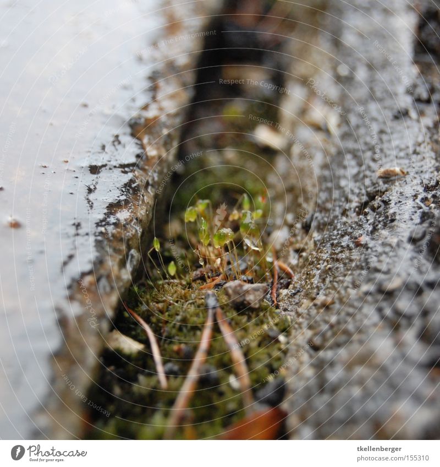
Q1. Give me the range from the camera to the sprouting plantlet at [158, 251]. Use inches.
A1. approximately 4.3 inches

